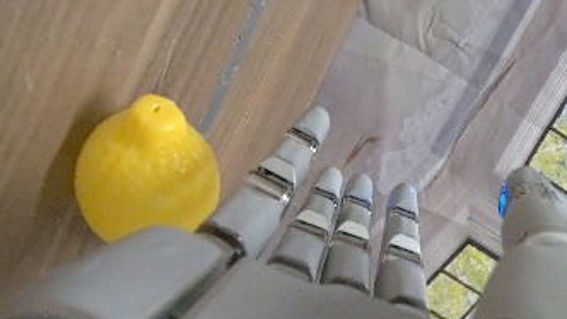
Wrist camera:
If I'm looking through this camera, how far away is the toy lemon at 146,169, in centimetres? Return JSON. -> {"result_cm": 17.2}
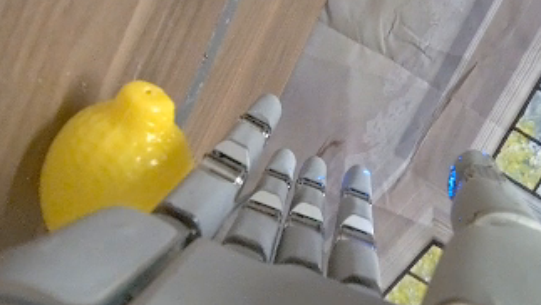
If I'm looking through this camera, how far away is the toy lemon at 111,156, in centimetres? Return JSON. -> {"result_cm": 15.7}
